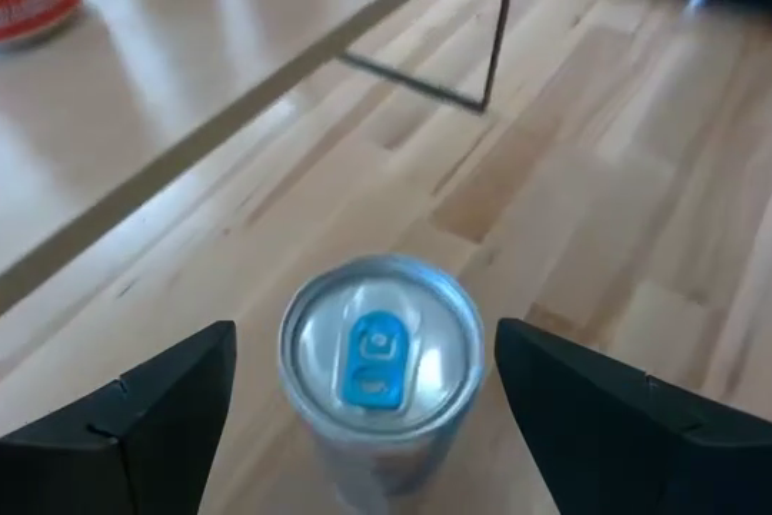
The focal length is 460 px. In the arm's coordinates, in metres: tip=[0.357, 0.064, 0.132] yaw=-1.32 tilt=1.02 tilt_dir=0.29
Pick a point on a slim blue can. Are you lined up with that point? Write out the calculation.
Slim blue can: pixel (383, 364)
Where the gripper would land if it went straight down: (370, 347)
Gap right in the image ≈ 0.003 m
Gap up in the image ≈ -0.004 m
Image right, in the arm's axes = (cos(yaw), sin(yaw)) = (cos(-1.32), sin(-1.32)) = (0.248, -0.969)
Image up, in the arm's axes = (-sin(yaw), cos(yaw)) = (0.969, 0.248)
Move = gap right × image right + gap up × image up = 0.003 × (0.248, -0.969) + (-0.004) × (0.969, 0.248) = (-0.003, -0.004) m
Target = tip + move = (0.357, 0.064) + (-0.003, -0.004) = (0.354, 0.060) m
Length of the move = √((-0.003)² + (-0.004)²) = 0.005 m
Lined up (within 0.02 m)? 0.005 < 0.02, so yes
